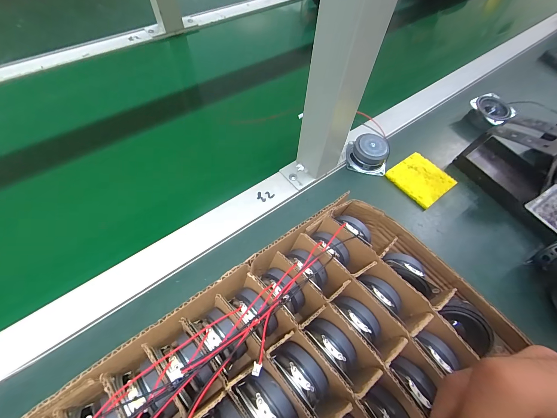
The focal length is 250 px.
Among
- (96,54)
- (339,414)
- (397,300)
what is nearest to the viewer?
(339,414)

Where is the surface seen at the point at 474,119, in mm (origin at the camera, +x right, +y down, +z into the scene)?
(303, -138, 382)

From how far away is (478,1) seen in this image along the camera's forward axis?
1.489 m

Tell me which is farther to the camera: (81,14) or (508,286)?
(81,14)

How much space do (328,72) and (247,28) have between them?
0.434 metres

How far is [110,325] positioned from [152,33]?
527 millimetres

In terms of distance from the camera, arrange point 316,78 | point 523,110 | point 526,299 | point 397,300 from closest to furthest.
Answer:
1. point 397,300
2. point 316,78
3. point 526,299
4. point 523,110

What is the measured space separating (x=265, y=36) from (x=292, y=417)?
642 millimetres

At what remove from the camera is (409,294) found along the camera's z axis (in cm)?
20.3

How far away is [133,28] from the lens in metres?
0.490

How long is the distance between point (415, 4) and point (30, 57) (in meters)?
0.940

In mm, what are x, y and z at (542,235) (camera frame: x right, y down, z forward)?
(304, 30, 285)

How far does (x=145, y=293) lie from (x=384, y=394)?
21.8cm

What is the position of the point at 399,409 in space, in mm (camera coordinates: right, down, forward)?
(83, 137, 168)

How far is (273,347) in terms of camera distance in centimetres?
17.1

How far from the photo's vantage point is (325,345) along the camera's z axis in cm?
18.1

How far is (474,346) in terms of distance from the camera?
0.204 metres

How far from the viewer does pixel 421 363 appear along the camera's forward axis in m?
0.179

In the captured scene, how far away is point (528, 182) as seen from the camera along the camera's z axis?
29.6 centimetres

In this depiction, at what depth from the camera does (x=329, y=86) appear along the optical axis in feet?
0.757

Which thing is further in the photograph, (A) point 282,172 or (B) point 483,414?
(A) point 282,172

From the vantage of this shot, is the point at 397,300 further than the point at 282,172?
No

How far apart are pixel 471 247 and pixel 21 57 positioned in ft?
2.465
